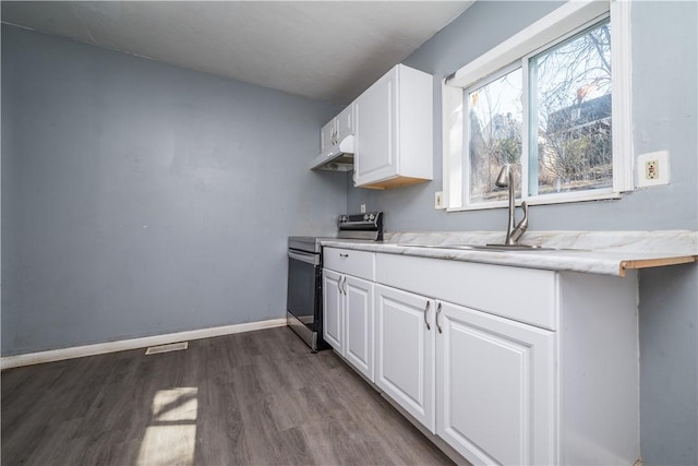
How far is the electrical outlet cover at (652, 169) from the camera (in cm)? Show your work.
Edge pixels: (652, 151), (652, 186)
Real span ≈ 12.2 cm
Apparent span = 186 - 151 = 35 px
Focal length ≈ 290 px
Distance = focal length × real span / apparent span = 290 × 12.2 / 35 = 101.1 cm
